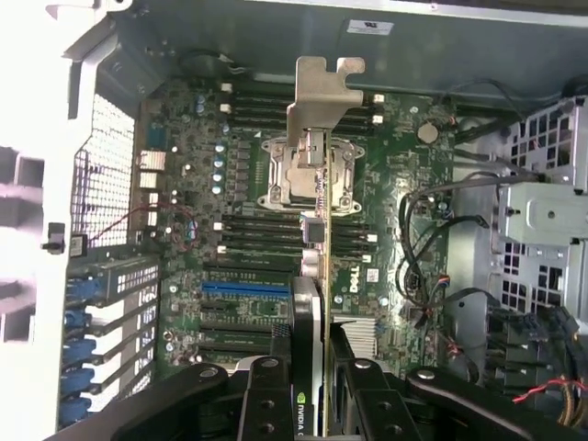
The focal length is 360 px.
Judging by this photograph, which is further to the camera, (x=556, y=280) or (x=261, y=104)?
(x=261, y=104)

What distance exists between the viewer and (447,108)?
1.191ft

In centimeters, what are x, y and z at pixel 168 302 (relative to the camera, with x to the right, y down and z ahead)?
(-12.5, 7.8, 36.2)

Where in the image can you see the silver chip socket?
(280, 175)

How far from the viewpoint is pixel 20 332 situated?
339 mm

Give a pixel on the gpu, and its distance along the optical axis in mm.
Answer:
(311, 313), 138 mm

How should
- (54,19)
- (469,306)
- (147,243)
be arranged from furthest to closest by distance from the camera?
1. (469,306)
2. (147,243)
3. (54,19)

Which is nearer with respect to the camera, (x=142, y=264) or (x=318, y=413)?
(x=318, y=413)

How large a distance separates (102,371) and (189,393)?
21.0 cm

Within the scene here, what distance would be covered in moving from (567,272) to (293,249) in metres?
0.232

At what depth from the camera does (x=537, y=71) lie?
29.3cm

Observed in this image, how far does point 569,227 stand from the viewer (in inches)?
11.23

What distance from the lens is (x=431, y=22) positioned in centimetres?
22.6

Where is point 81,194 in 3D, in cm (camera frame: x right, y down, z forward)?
(-14.7, -2.1, 24.8)

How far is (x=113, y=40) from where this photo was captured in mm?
226

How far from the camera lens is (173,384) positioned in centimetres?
9.1

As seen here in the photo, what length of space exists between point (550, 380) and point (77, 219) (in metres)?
0.377

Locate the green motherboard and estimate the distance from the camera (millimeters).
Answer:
(240, 184), 357 millimeters

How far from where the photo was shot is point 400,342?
36.2cm

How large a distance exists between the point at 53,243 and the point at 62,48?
11.7cm
